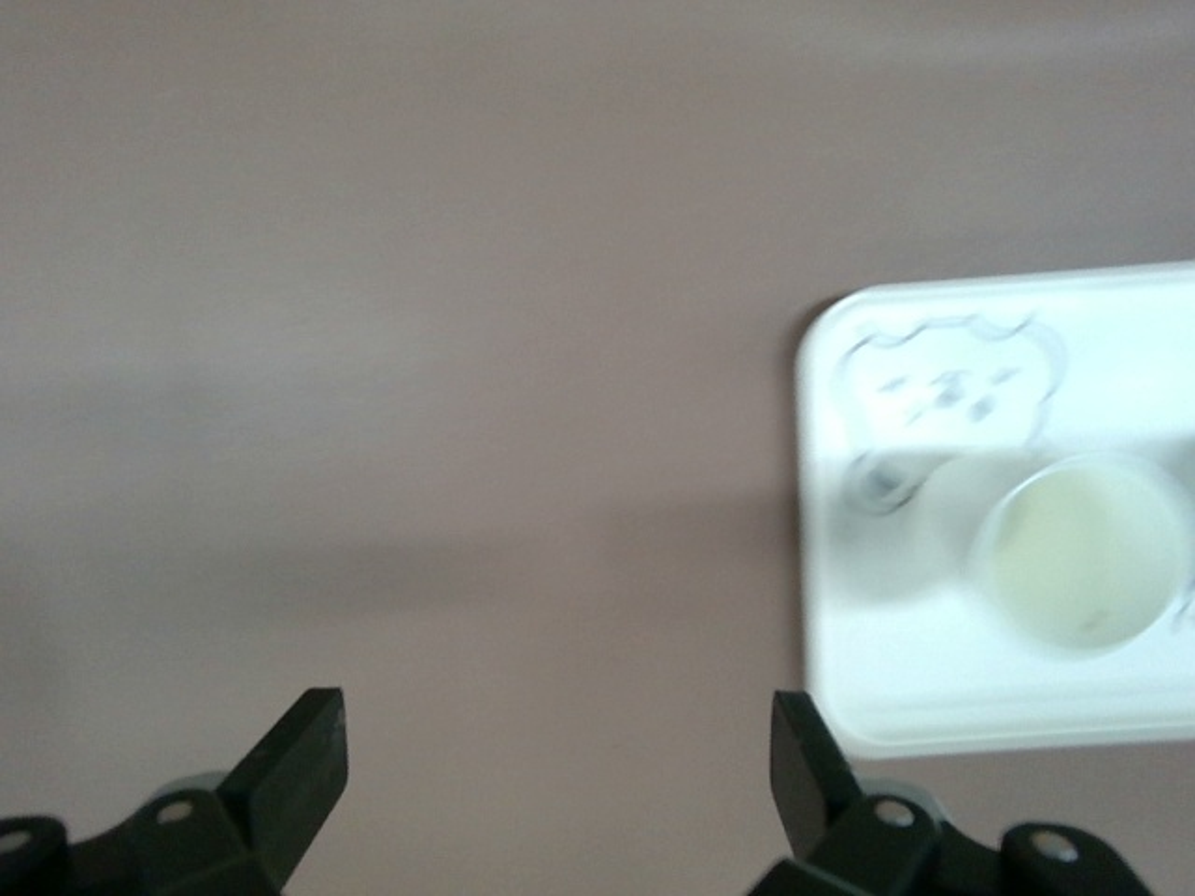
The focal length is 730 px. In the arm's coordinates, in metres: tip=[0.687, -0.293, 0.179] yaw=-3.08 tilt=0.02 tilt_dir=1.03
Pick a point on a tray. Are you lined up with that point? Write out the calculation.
Tray: at (897, 693)
Going straight down, the gripper lands at: (587, 544)
Gap right in the picture ≈ 0.151 m
Gap up in the picture ≈ -0.076 m
Picture right, in the arm's axes = (cos(yaw), sin(yaw)) = (cos(-3.08), sin(-3.08)) = (-0.998, -0.062)
Picture up, in the arm's axes = (-sin(yaw), cos(yaw)) = (0.062, -0.998)
Move = gap right × picture right + gap up × picture up = 0.151 × (-0.998, -0.062) + (-0.076) × (0.062, -0.998) = (-0.155, 0.066) m
Goal = tip + move = (0.687, -0.293) + (-0.155, 0.066) = (0.532, -0.227) m
Distance to move = √((-0.155)² + 0.066²) = 0.168 m
Lined up (within 0.02 m)? 0.168 ≥ 0.02, so no
